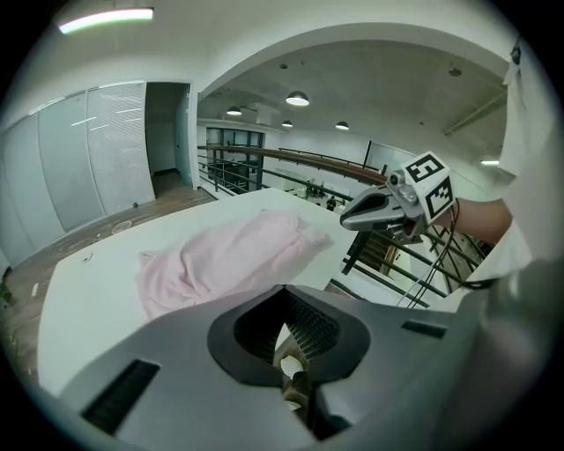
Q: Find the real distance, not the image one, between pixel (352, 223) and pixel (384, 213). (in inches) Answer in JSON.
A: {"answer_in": 2.2}
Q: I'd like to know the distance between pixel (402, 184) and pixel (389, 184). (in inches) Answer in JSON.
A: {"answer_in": 1.1}
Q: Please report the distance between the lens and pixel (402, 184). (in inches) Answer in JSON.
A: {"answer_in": 7.0}
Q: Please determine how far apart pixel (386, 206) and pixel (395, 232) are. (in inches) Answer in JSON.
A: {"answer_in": 2.1}
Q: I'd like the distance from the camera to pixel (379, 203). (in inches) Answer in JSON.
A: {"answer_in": 8.9}
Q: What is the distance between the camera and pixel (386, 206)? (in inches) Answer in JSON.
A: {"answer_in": 7.5}
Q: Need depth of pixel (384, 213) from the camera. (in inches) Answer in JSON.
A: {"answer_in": 7.2}
